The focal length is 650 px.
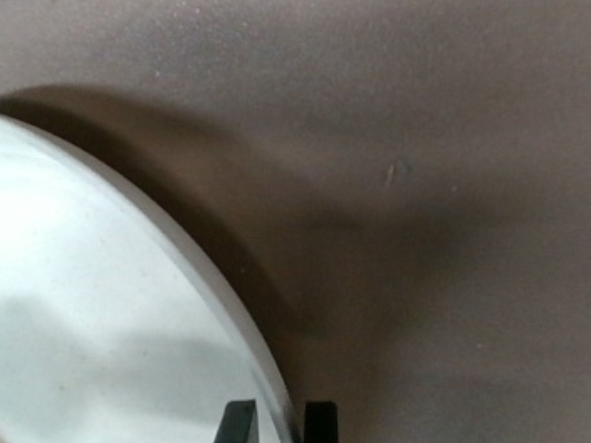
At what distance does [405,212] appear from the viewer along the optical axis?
0.488ft

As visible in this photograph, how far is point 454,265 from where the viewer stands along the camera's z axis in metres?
0.15

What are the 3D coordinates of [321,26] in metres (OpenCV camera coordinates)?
(0.006, -0.043, 0.140)

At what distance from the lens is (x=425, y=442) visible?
0.559 feet

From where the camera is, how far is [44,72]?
178 mm

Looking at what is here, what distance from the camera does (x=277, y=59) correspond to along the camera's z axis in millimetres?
148

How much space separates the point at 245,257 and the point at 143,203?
0.100 ft

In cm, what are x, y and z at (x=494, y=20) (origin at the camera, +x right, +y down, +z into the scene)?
(3.9, -4.0, 12.5)

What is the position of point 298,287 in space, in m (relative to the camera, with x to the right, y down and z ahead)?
(0.001, 0.017, 0.169)

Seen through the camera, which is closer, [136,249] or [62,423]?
[136,249]

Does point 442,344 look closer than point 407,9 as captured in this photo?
No

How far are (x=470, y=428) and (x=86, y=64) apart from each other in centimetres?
13.6

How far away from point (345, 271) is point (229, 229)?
33 millimetres

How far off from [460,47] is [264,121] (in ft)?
0.16

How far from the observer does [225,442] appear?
141mm

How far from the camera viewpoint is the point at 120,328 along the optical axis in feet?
0.64

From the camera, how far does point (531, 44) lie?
124 millimetres

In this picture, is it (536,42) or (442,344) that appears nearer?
(536,42)

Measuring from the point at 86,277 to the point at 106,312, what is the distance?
12 millimetres

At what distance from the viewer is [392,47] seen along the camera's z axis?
0.14 m

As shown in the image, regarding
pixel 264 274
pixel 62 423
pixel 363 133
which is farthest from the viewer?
pixel 62 423

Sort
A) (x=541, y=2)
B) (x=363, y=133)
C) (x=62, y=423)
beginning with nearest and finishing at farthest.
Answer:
1. (x=541, y=2)
2. (x=363, y=133)
3. (x=62, y=423)
